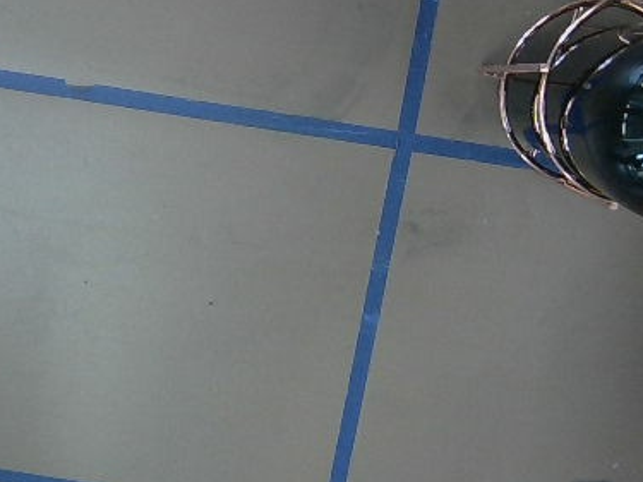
The distance between the camera and the spot at pixel (642, 417) comes out to 48.1 centimetres.
The camera is separated from the spot at pixel (275, 302) by 45.8 centimetres.
From the spot at pixel (62, 259) to the spot at pixel (167, 280) it is 6.1 centimetres.
